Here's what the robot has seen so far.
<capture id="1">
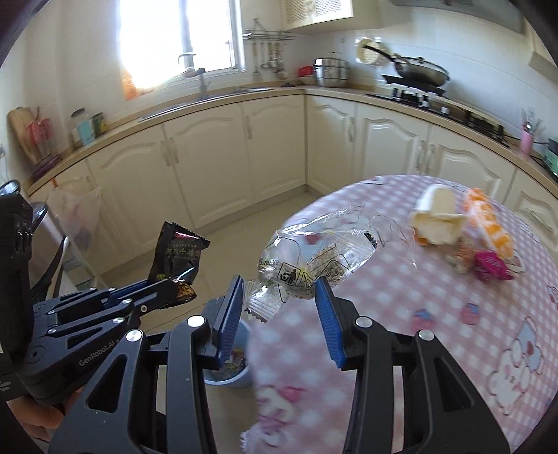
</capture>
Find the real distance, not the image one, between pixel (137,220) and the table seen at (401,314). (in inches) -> 48.2 inches
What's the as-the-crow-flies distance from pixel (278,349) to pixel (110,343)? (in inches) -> 4.8 inches
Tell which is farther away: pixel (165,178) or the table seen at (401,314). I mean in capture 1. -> pixel (165,178)
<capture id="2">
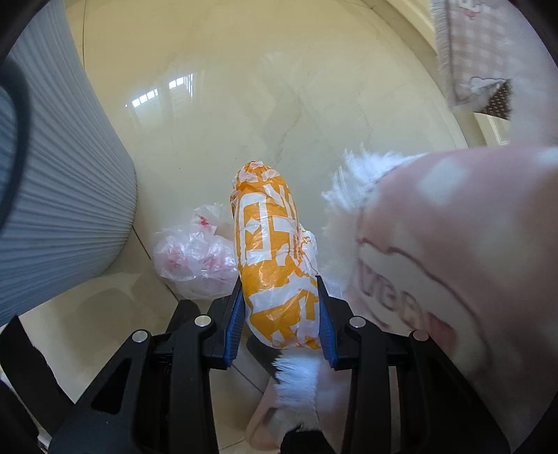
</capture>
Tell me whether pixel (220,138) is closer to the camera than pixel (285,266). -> no
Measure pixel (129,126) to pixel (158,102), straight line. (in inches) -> 1.6 inches
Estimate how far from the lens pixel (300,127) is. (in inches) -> 9.2 inches
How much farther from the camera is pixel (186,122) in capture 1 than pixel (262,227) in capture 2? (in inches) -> 30.8 inches
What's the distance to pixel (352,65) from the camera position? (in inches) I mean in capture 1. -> 49.4 inches
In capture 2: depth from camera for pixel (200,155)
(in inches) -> 7.3 inches
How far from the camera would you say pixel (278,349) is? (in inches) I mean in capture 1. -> 5.9 inches
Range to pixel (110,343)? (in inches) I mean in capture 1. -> 2.7 inches
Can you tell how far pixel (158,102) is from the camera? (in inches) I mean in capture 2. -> 6.9 inches
